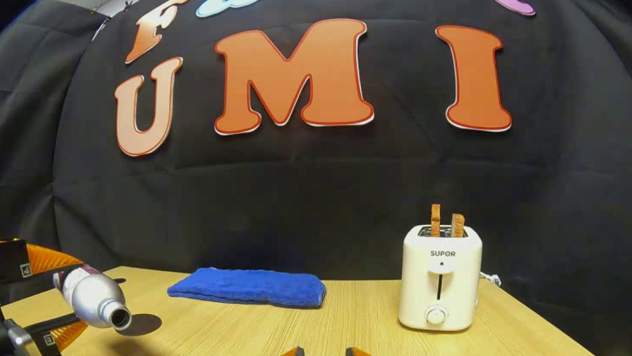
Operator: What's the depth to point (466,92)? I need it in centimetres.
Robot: 48.8 centimetres
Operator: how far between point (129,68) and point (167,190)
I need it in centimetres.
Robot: 57.7 centimetres
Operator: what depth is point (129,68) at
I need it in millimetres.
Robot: 755 millimetres
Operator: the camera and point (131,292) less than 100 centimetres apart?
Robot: Yes
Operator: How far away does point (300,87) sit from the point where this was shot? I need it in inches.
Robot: 23.7 inches
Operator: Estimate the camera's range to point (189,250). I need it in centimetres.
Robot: 68.7 centimetres
